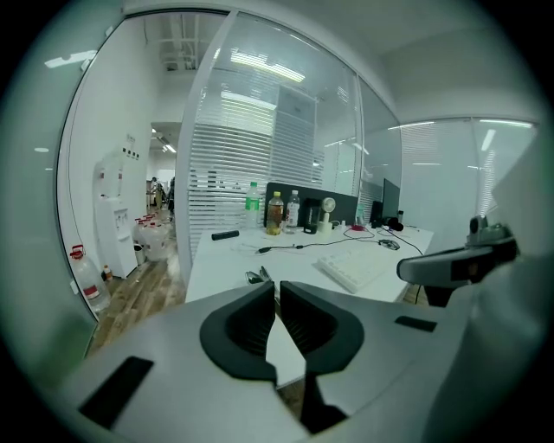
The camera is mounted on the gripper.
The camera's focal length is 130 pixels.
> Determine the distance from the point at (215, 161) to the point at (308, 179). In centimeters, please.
55.7
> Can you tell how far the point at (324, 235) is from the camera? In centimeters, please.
68.8
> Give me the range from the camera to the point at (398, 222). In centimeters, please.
107.0
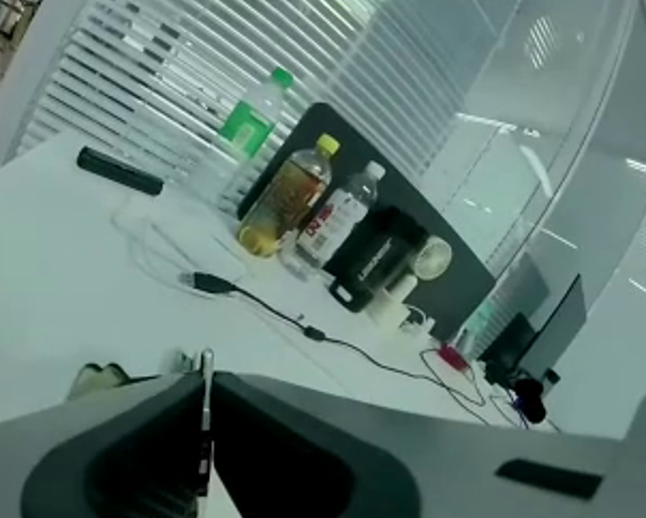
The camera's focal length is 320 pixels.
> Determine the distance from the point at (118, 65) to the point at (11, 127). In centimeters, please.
19.0
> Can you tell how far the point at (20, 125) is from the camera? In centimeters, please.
30.0
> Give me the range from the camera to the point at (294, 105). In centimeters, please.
52.2
